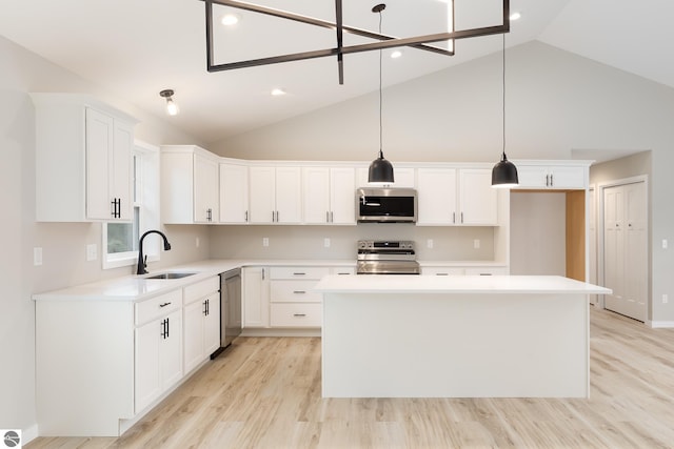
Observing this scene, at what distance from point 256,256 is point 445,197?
2.64 meters

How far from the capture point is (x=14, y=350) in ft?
7.71

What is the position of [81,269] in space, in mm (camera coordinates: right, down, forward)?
(-1893, 336, 2936)

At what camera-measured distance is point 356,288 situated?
114 inches

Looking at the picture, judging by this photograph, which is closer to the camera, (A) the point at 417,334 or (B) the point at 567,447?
(B) the point at 567,447

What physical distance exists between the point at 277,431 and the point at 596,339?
13.2 ft

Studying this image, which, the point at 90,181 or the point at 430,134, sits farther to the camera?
the point at 430,134

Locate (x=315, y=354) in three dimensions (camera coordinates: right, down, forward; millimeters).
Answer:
(-228, 1382, 4191)

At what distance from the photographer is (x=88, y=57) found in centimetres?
278

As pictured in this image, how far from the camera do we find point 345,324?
314 cm

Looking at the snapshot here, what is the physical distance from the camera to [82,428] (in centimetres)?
251

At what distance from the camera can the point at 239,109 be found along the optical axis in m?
4.62

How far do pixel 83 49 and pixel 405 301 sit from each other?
9.59 feet

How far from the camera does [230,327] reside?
14.2 ft

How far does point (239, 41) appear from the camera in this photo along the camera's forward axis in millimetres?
3225

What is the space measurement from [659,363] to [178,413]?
14.5 ft

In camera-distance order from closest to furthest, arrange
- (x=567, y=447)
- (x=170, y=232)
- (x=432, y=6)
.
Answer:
(x=567, y=447) → (x=432, y=6) → (x=170, y=232)

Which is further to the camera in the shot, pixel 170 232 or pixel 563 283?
pixel 170 232

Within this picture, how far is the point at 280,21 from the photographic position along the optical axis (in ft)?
10.1

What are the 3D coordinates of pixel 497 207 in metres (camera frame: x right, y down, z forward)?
(2.02, -0.21, 4.98)

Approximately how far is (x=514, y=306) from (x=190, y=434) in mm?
2531

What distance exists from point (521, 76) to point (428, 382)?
434 centimetres

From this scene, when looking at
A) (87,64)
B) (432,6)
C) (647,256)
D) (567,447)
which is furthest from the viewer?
(647,256)
